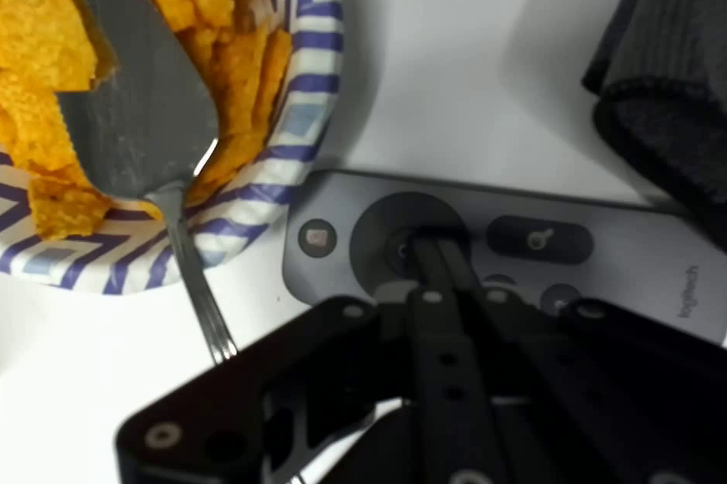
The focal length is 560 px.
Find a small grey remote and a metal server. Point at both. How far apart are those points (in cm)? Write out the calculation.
Small grey remote: at (637, 261), depth ≈ 17.5 cm
Metal server: at (145, 106), depth ≈ 16.9 cm
Gap across the image ≈ 15.8 cm
Depth gap = 17.5 - 16.9 = 0.6 cm
Straight-line distance = √(gap across the image² + depth gap²) = √(15.8² + 0.6²) = 15.8 cm
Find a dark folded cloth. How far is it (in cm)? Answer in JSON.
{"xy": [715, 31], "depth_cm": 12.8}
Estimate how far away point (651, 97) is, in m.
0.124
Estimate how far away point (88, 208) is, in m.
0.186
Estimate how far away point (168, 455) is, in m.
0.082
